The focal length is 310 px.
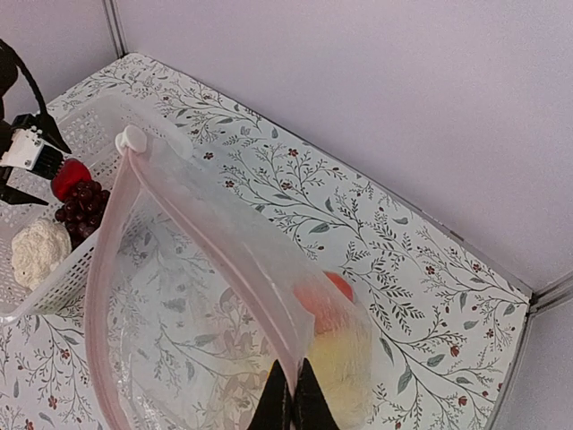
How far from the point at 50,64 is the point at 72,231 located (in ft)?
1.883

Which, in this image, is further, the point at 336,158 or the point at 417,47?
the point at 336,158

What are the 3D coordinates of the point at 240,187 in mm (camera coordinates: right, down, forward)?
(-74, -40, 475)

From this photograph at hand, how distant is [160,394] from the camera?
12.01 inches

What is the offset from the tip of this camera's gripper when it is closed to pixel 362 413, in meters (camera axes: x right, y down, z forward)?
(0.089, 0.189, 0.214)

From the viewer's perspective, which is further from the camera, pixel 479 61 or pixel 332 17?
pixel 332 17

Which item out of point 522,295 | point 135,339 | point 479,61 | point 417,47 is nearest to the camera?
point 479,61

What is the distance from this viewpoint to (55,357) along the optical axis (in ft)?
0.984

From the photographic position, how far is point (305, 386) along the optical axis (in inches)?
2.88

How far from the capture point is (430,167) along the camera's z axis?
0.428m

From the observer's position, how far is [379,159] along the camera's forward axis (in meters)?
0.484

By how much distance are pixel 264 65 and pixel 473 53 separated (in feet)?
1.132

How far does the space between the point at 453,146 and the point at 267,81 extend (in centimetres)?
33.7

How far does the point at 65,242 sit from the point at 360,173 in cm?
48.3

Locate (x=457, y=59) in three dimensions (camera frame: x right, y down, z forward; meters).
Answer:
(0.203, -0.183, 0.294)

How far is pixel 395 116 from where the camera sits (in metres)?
0.410

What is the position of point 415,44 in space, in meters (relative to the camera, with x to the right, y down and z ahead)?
(0.158, -0.208, 0.315)

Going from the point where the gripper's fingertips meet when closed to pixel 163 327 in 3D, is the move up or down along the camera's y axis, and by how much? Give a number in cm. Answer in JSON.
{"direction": "down", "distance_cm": 9.6}

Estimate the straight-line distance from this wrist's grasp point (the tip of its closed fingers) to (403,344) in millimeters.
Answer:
327

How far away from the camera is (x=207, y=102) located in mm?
588

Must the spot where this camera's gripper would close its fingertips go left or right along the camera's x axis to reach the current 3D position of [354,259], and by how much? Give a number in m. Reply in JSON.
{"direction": "right", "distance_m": 0.092}

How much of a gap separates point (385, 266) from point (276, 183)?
0.212m

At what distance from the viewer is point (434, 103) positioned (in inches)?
13.98

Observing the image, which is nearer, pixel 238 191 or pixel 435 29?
pixel 435 29

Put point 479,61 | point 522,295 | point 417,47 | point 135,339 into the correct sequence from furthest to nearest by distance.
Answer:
point 522,295
point 135,339
point 417,47
point 479,61

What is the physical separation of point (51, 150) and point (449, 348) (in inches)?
22.06

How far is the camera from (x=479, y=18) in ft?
0.793
